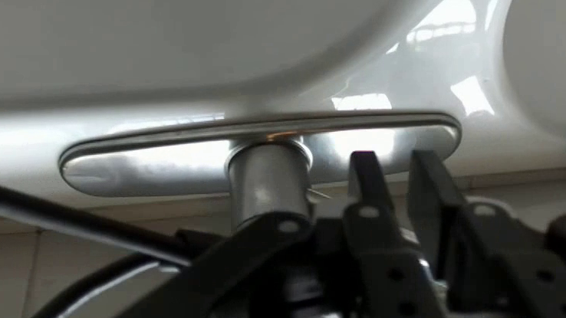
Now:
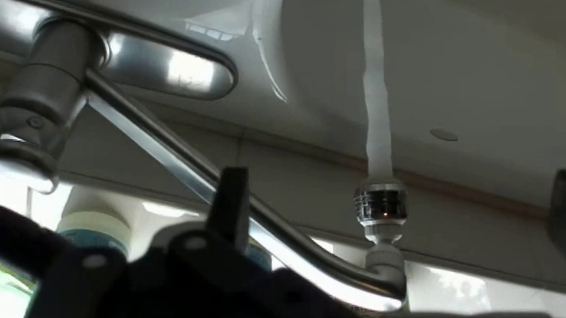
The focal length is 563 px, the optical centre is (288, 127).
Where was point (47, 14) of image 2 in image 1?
[233, 143]
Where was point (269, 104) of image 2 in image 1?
[503, 144]
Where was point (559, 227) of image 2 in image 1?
on the gripper
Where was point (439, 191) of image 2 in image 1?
out of view
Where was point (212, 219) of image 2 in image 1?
on the gripper
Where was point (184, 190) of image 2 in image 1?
hidden
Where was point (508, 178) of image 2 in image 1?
out of view
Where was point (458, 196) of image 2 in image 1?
out of view
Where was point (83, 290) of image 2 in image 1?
on the gripper
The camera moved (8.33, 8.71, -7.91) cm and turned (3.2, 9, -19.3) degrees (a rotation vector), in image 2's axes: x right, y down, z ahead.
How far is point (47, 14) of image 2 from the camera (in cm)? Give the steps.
Same point in image 1: (233, 143)
Lens distortion: small
Corrected for the turn = (233, 143) rotated by (-3.2, -9, 19.3) degrees = (135, 140)
Shift in y = 140 - 14 = 126 px
Pixels from centre = 140 - 127 = 13 px
Depth = (focal length * move down - pixels from centre * move ahead) / shift = (563 * 8.71 - 13 * (-7.91)) / 126 = (4903.73 - (-102.83)) / 126 = 5006.56 / 126 = 39.7 cm
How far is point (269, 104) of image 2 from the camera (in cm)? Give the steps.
Same point in image 1: (503, 144)
Lens distortion: small
Corrected for the turn = (503, 144) rotated by (-3.2, -9, 19.3) degrees = (387, 227)
Shift in y = 227 - 104 = 123 px
Pixels from centre = 227 - 127 = 100 px
Depth = (focal length * move down - pixels from centre * move ahead) / shift = (563 * 8.71 - 100 * (-7.91)) / 123 = (4903.73 - (-791)) / 123 = 5694.73 / 123 = 46.3 cm
